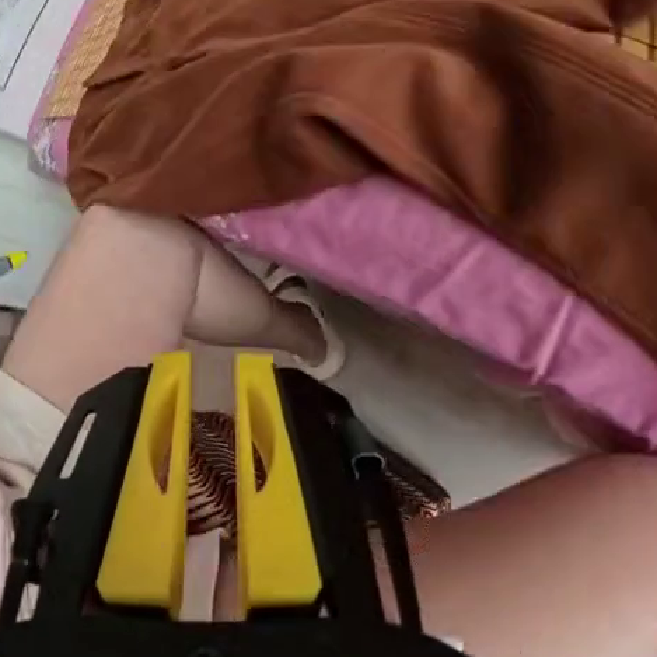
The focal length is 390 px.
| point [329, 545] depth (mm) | 66 |
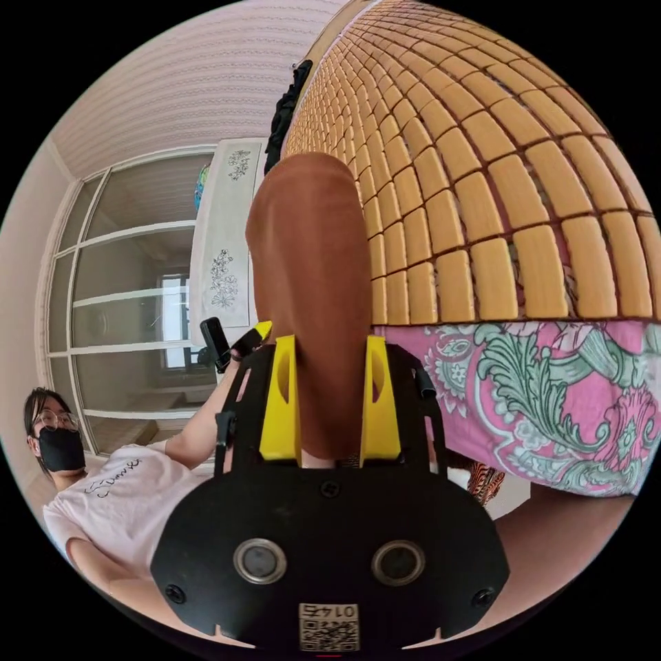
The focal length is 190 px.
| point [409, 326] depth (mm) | 160 |
